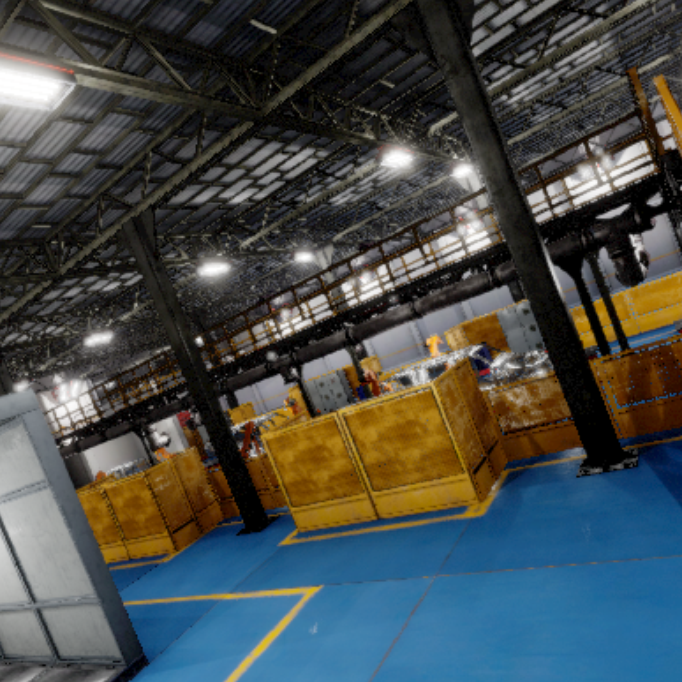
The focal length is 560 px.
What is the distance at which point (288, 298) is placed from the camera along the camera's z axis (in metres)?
47.5

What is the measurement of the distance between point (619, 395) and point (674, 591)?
17.3 ft

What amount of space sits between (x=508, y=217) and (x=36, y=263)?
12.5m

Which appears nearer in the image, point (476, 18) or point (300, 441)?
point (300, 441)

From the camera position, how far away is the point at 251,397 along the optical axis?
168ft

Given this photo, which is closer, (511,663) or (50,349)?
(511,663)

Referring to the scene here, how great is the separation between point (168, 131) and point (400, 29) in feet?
17.3

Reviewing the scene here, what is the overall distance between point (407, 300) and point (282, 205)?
8.53 meters

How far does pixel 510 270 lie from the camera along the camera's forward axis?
1391cm

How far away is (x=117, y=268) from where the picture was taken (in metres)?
16.8

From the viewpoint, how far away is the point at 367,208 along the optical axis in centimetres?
3000

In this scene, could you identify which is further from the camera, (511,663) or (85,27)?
(85,27)

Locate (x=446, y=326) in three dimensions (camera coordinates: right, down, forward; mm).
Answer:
(7204, -749, 42077)

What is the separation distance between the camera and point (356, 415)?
1064cm

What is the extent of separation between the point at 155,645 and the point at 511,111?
22544 mm

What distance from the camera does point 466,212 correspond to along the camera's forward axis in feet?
132

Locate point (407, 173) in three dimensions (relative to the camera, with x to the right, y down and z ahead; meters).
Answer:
(2.65, -7.02, 25.89)

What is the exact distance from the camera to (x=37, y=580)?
8251 millimetres

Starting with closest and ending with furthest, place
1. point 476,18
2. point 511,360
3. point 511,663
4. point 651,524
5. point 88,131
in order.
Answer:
point 511,663 → point 651,524 → point 88,131 → point 476,18 → point 511,360

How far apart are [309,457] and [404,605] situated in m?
4.53

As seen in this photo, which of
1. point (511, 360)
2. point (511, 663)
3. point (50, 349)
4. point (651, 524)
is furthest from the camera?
point (50, 349)

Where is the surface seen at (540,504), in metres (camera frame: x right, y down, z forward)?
(2.98, 2.55, 8.95)

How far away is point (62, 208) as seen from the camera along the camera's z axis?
13775mm
